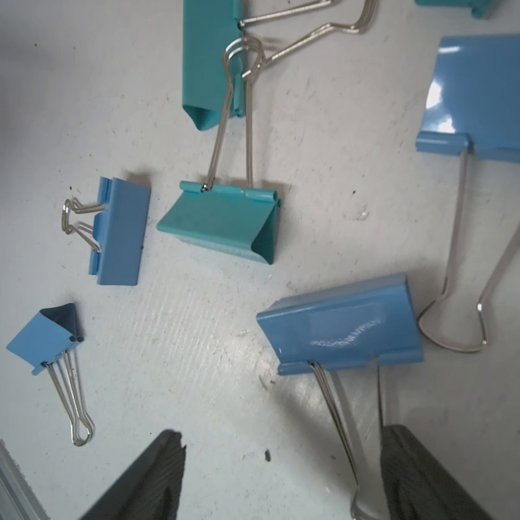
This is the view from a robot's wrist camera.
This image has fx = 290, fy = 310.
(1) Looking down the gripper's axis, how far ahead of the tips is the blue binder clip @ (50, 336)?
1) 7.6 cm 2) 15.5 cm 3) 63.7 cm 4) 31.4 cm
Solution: 1) 7.6 cm
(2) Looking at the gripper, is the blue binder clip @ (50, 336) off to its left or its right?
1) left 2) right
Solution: 1) left
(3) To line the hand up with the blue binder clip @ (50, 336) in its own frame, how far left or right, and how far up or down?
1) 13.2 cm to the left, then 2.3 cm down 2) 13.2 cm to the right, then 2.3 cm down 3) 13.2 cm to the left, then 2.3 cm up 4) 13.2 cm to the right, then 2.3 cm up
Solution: 1) 13.2 cm to the left, then 2.3 cm down
